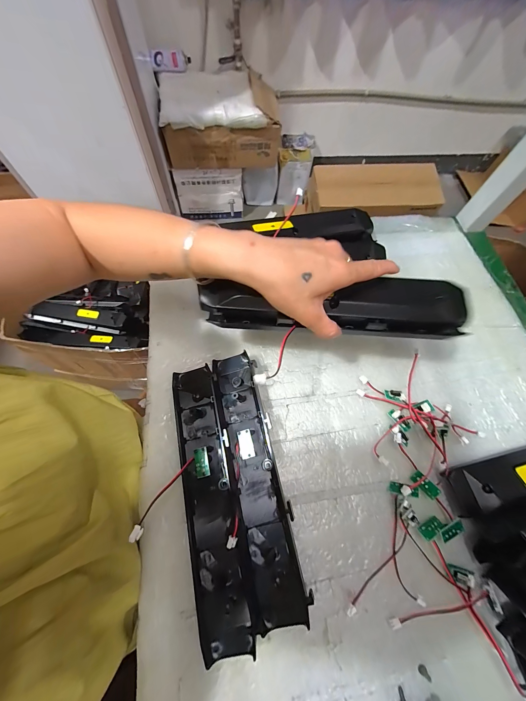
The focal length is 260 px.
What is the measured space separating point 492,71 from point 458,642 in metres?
2.120

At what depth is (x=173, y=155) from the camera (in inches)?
48.37

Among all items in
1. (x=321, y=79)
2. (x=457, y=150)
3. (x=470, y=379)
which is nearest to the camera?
(x=470, y=379)

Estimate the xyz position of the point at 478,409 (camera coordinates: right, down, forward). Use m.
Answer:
(0.284, 0.077, 0.346)

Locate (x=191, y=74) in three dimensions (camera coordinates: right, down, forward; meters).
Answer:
(-0.307, -1.181, 1.125)

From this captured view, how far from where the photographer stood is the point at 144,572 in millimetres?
264

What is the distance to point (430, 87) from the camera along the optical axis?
1.307 m

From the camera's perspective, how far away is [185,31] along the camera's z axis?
109.1 centimetres

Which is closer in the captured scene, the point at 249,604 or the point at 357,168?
the point at 249,604

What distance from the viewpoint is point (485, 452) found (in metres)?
0.324

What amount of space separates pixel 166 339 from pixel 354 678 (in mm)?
402

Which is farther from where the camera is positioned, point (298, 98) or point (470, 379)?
point (298, 98)

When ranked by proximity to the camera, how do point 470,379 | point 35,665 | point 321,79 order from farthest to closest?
point 321,79 > point 470,379 > point 35,665

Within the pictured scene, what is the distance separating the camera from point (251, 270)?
0.222 m

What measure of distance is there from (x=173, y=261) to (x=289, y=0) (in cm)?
137.6

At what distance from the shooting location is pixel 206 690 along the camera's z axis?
234mm

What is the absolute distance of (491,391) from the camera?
0.357m

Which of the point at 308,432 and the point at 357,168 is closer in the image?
the point at 308,432

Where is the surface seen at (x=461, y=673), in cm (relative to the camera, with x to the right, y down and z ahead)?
(18.5, 30.0, 24.5)

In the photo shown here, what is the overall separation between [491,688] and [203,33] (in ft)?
6.145

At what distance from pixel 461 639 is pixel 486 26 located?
1.882 m

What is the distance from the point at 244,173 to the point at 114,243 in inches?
54.88

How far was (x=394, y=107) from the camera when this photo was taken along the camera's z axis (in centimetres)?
122.4
